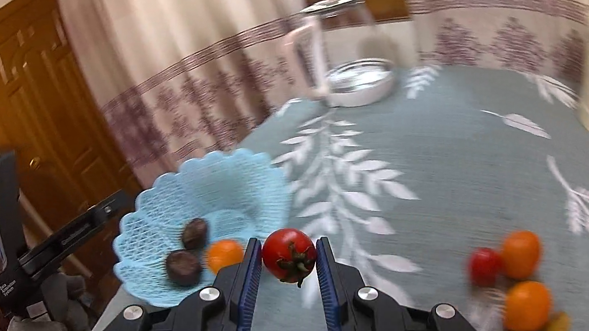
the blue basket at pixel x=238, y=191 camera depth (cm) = 33
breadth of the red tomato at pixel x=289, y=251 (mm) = 27
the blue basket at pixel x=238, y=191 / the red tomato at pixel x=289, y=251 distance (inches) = 9
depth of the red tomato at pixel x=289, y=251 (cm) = 12
